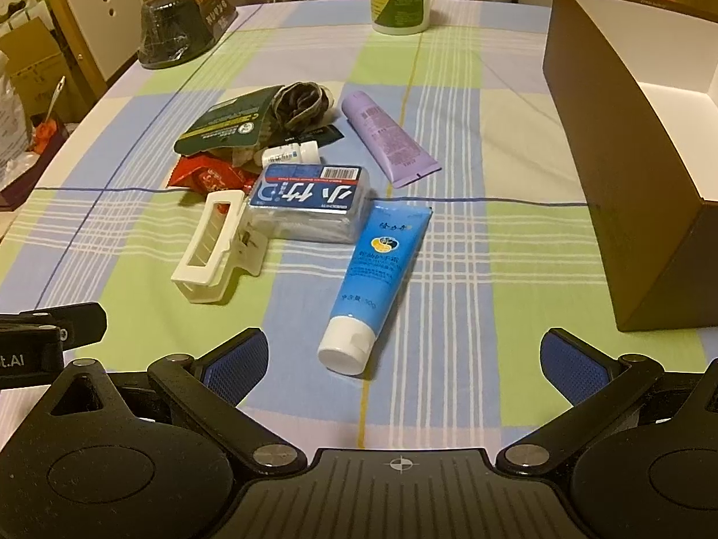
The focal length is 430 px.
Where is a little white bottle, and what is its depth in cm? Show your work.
Position in the image: (290, 153)
Opposite edges: (261, 159), (318, 151)
Span in pixels = √((318 − 261)² + (159 − 151)²) = 58 px
Actual span ≈ 4.7 cm
Depth = focal length × actual span ÷ span in pixels = 430 × 4.7 ÷ 58 = 34.8 cm
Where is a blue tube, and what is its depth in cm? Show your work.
Position in the image: (376, 268)
Opposite edges: (344, 275), (397, 296)
Span in pixels = √((397 − 344)² + (296 − 275)²) = 57 px
Actual span ≈ 3.5 cm
Depth = focal length × actual span ÷ span in pixels = 430 × 3.5 ÷ 57 = 26.4 cm
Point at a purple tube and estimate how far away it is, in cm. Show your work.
Position in the image: (388, 136)
Opposite edges: (371, 155), (399, 125)
Span in pixels = √((399 − 371)² + (155 − 125)²) = 41 px
Actual span ≈ 3.6 cm
Depth = focal length × actual span ÷ span in pixels = 430 × 3.6 ÷ 41 = 37.8 cm
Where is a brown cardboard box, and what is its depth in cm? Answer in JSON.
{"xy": [621, 153], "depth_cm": 25.2}
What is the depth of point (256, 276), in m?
0.284
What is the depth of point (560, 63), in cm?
39.2
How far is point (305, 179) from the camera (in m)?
0.307
